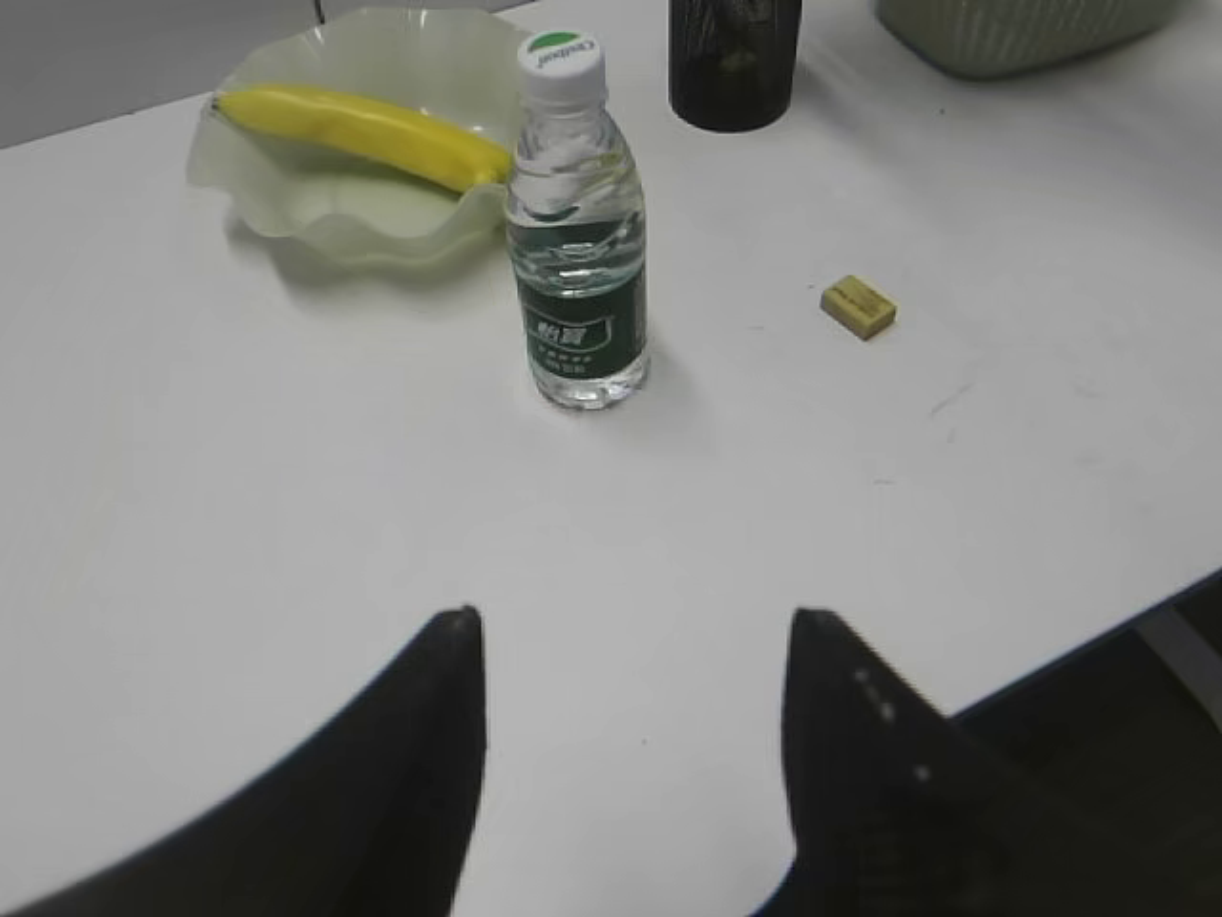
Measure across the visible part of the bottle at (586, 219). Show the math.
Physical size: about 5.5 cm
Edge pixels: (506, 221), (644, 219)
Size in pixels = sqrt((644 - 506)^2 + (221 - 219)^2) = 138 px
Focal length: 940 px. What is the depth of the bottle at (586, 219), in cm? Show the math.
Distance = focal length * physical size / size in pixels = 940 * 5.5 / 138 = 37.5 cm
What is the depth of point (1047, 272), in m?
0.494
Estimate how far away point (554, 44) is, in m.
0.335
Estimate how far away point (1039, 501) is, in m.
0.409
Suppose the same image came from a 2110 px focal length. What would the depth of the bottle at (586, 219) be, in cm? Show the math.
Distance = focal length * physical size / size in pixels = 2110 * 5.5 / 138 = 84.1 cm
